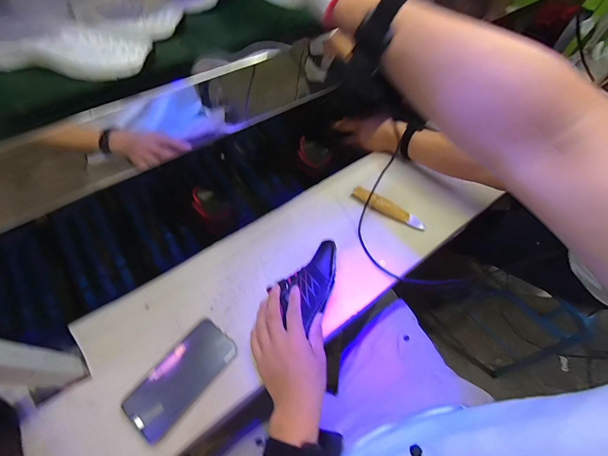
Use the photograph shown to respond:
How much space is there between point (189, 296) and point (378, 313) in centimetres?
39.7

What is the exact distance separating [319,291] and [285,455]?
0.205m

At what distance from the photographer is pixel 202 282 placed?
0.509m

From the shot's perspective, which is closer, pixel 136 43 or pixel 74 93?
pixel 74 93

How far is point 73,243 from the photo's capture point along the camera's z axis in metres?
0.622

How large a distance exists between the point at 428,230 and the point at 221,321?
1.425ft

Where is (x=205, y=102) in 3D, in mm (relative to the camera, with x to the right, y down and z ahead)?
(-276, -353, 799)

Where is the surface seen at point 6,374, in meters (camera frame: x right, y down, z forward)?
(-0.322, 0.158, 0.308)

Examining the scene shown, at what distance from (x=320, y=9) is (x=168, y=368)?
0.509m

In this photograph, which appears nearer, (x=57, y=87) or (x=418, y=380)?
(x=57, y=87)

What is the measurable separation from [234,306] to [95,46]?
15.76 inches

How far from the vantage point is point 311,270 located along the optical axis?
1.489ft

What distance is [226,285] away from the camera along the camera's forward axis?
0.511 meters

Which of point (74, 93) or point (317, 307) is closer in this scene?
point (74, 93)

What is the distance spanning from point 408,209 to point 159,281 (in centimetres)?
51.2

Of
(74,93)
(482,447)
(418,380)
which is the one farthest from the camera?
(418,380)

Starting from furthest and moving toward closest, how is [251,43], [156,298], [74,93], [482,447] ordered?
[156,298]
[251,43]
[74,93]
[482,447]

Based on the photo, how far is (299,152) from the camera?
674mm

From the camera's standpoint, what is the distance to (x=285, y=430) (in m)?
0.345

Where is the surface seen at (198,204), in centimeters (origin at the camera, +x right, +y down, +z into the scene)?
(-21.5, -4.9, 58.2)

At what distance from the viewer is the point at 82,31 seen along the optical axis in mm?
344

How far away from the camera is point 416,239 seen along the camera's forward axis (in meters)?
0.574

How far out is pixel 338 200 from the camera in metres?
0.619
